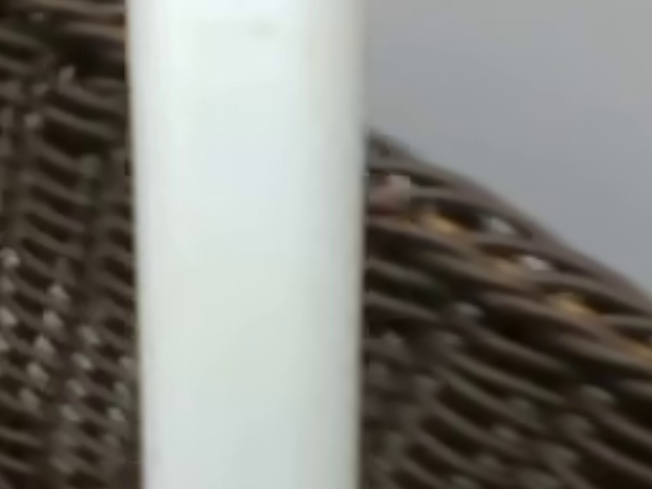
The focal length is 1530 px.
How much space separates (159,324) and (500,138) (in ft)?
0.994

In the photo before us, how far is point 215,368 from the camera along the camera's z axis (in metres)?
0.100

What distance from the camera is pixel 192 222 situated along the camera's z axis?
0.322 ft

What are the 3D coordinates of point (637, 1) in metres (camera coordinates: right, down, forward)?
(0.070, -0.054, 0.364)

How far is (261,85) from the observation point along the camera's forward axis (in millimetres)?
97

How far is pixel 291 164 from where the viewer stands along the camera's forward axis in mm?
98

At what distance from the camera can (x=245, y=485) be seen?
0.101m

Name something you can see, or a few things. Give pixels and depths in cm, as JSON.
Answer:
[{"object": "smooth white cylindrical marker", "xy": [243, 403], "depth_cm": 10.0}]

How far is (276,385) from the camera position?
3.94 inches

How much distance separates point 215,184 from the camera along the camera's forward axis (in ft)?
0.320

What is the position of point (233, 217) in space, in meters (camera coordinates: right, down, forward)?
(-0.006, -0.002, 0.098)

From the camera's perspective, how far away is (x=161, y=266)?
100mm
